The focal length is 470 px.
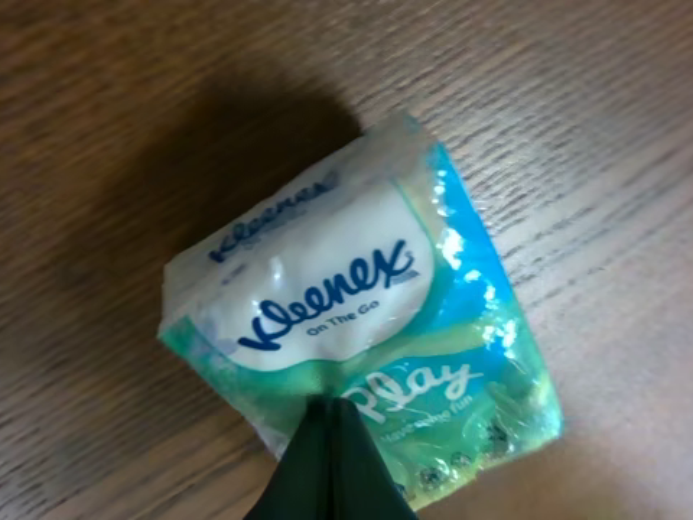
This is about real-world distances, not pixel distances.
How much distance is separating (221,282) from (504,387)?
0.056 metres

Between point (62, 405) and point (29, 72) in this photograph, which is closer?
point (29, 72)

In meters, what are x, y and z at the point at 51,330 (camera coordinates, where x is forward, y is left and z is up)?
(0.083, 0.054, -0.013)

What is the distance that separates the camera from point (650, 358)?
6.24 inches

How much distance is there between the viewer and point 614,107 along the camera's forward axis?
0.113 meters

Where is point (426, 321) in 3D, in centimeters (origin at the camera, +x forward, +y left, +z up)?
(7.9, -1.3, -1.0)

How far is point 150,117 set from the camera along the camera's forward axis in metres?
0.077

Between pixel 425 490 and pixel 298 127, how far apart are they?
78 millimetres

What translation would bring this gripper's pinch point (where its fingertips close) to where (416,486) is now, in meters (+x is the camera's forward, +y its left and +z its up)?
(0.002, -0.018, -0.013)

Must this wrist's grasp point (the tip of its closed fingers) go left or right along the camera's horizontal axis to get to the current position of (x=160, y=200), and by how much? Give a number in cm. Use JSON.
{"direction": "left", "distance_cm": 2.9}

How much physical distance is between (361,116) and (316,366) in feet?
0.157

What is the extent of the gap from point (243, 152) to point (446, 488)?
0.262 ft

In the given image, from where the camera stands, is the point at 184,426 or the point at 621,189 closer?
the point at 184,426

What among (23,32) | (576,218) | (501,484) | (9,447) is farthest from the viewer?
(501,484)

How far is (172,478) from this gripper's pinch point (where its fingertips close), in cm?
4.0

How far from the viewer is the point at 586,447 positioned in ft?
0.538

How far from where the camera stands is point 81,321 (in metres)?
0.085

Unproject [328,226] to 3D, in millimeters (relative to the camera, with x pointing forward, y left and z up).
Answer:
(71, 3, 5)

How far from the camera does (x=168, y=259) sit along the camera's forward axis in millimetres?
86

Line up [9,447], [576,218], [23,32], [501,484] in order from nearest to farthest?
[23,32], [9,447], [576,218], [501,484]

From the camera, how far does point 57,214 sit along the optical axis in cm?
7.7

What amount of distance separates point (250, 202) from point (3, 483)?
0.244 ft

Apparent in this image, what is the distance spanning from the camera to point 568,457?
0.162 m

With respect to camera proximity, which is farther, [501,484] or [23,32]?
[501,484]

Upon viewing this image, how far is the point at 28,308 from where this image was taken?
8.0cm

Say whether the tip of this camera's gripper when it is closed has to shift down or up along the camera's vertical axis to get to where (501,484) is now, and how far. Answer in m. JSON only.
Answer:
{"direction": "down", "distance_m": 0.039}

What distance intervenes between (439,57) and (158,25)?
2.04 inches
